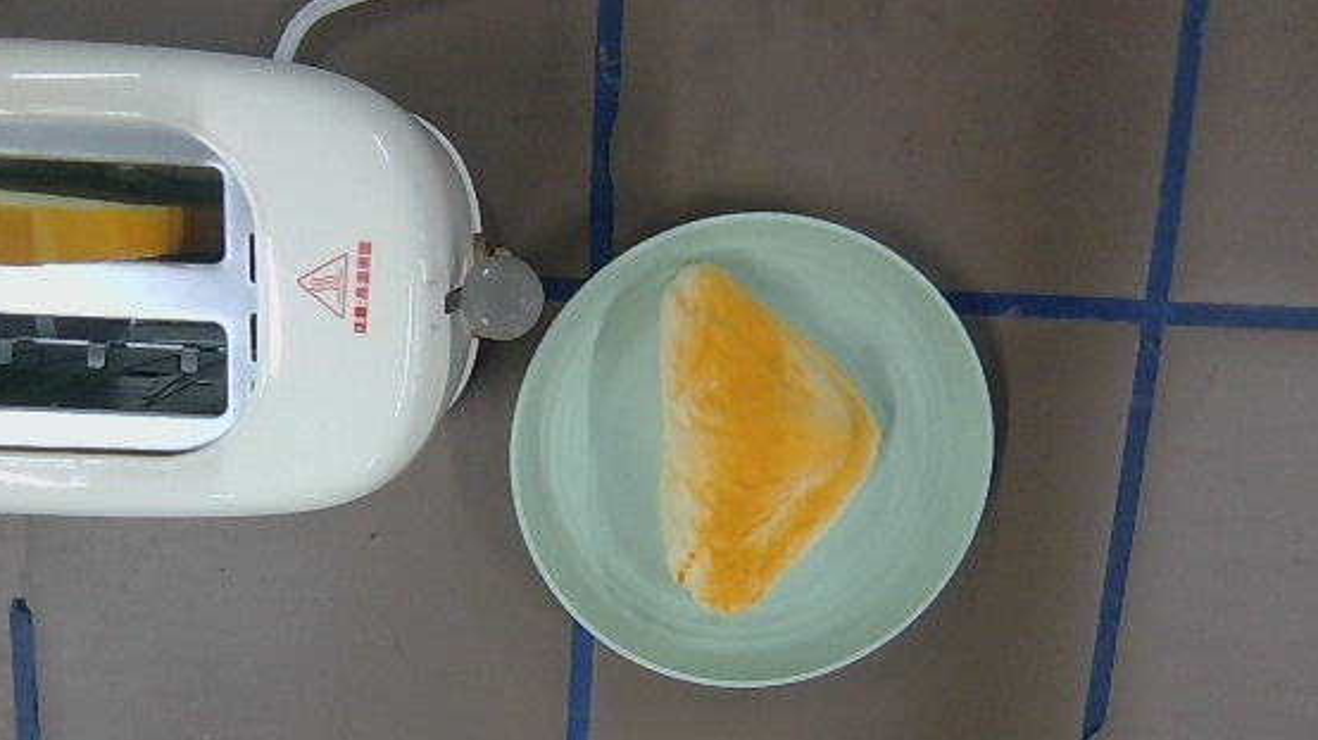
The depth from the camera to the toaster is 30.3 centimetres.
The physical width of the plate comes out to 19.9 centimetres.
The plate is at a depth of 47.0 centimetres.
